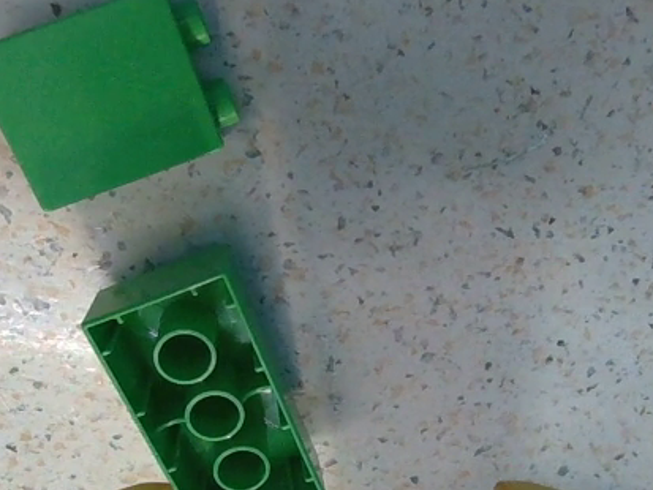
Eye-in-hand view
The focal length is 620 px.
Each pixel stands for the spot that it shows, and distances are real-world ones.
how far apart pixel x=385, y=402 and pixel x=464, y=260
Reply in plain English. A straight line from pixel x=385, y=402 to pixel x=464, y=260 would be 0.04m long.
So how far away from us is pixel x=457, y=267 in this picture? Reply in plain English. The camera sees pixel x=457, y=267 at a depth of 0.16m.
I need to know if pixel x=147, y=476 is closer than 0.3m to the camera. yep
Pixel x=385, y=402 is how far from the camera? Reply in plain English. From the lens, pixel x=385, y=402 is about 0.17m away.
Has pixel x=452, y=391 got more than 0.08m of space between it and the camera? yep
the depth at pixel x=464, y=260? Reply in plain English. Pixel x=464, y=260 has a depth from the camera of 0.16m.
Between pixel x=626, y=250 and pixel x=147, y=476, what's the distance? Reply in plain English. In the real scene, pixel x=626, y=250 and pixel x=147, y=476 are separated by 0.14m, point to point.
